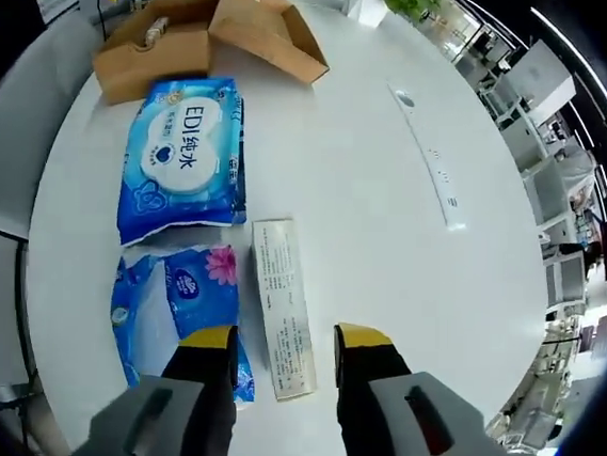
Is the width of the slim white carton above 0.5 inches? Return a boolean. Answer: True
Measure the straight-line distance from the slim white carton at <283, 300> to the blue tissue pack at <184, 307>. Use inches. Reply in plain English. Answer: Taking depth into account, the slim white carton and the blue tissue pack at <184, 307> are 2.4 inches apart.
How far does the blue tissue pack at <184, 307> lie from the point of view of this shot (inches)? Reply in plain English. Answer: Measured from the camera, the blue tissue pack at <184, 307> is 4.9 inches away.
The narrow inset strip at <429, 152> and the larger blue wipes pack at <184, 157>: distance (inches)? Reply in plain English. Answer: The vector from the narrow inset strip to the larger blue wipes pack at <184, 157> has a length of 13.7 inches.
